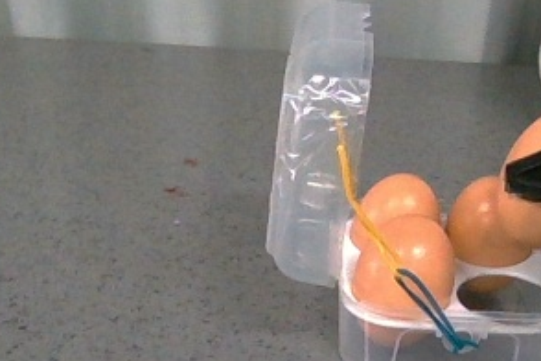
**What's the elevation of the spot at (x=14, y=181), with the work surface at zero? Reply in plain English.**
Relative to the work surface, the height of the spot at (x=14, y=181) is 0mm.

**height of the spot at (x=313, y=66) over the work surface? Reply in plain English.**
Measured up from the work surface, the spot at (x=313, y=66) is at 128mm.

